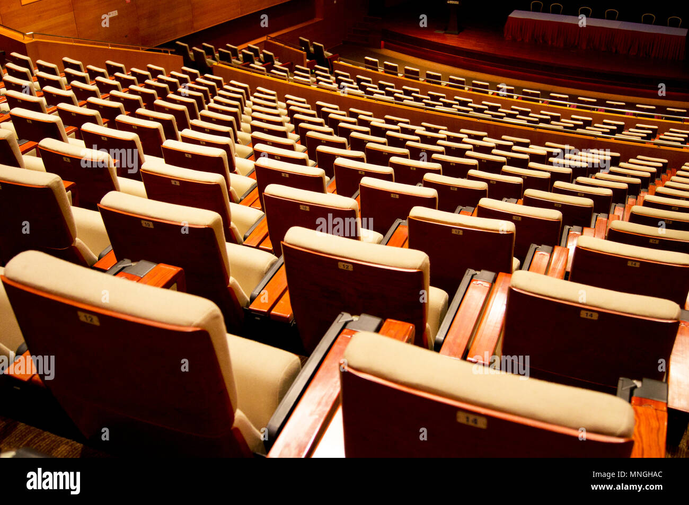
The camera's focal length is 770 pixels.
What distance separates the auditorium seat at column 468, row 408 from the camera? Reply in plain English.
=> The camera's distance to the auditorium seat at column 468, row 408 comes out to 123 cm.
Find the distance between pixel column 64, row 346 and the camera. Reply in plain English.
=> The z-distance from the camera to pixel column 64, row 346 is 148 cm.
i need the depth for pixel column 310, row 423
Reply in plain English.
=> The depth of pixel column 310, row 423 is 154 cm.
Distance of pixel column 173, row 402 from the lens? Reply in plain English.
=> The camera's distance to pixel column 173, row 402 comes out to 146 cm.
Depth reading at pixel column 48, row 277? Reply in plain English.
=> From the viewpoint of this photo, pixel column 48, row 277 is 143 cm away.
